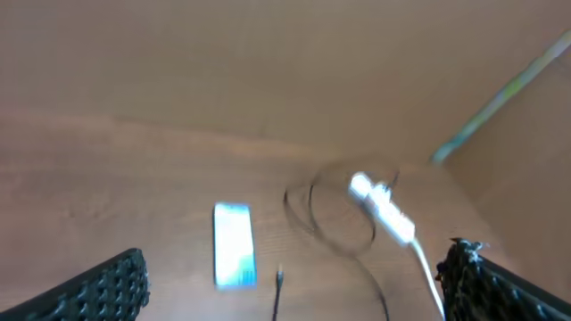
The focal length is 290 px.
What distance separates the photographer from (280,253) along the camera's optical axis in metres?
0.578

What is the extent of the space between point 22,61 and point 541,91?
1282 millimetres

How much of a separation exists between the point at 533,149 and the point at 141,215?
1.066 meters

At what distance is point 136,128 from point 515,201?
1092 mm

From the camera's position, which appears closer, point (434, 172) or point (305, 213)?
point (305, 213)

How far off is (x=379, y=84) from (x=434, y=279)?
0.505 meters

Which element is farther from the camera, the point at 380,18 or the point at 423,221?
the point at 423,221

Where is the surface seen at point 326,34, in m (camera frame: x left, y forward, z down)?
(-0.086, 0.625, -0.275)

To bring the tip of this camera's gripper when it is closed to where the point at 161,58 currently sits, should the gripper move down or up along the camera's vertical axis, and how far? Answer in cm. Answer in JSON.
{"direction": "up", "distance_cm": 24.0}

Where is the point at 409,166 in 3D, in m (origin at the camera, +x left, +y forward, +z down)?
(-0.428, 1.004, 0.017)

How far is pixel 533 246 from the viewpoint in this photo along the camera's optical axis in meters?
0.833

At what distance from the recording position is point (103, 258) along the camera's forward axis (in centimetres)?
45.2

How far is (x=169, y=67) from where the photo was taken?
59.7 cm

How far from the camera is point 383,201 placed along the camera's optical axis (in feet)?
2.400

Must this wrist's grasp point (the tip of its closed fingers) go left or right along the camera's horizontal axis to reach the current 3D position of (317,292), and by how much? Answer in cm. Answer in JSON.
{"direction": "right", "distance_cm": 6.0}

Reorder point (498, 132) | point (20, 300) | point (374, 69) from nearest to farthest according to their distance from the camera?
point (20, 300), point (374, 69), point (498, 132)

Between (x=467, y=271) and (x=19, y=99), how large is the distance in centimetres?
77.7

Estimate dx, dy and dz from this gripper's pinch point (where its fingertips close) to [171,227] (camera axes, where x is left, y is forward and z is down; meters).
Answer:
(0.208, 0.433, 0.088)

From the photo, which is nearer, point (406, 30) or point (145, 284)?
point (145, 284)

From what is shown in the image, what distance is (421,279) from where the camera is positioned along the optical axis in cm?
67.3

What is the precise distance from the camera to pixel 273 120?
776 millimetres

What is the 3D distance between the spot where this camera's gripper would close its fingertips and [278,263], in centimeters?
49.6

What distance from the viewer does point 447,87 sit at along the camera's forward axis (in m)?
0.840

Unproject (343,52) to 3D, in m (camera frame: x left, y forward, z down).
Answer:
(-0.133, 0.670, -0.253)

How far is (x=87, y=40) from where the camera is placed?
1.716ft

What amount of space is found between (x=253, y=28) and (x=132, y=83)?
0.278 meters

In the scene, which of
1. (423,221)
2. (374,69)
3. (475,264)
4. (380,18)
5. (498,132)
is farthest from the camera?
(498,132)
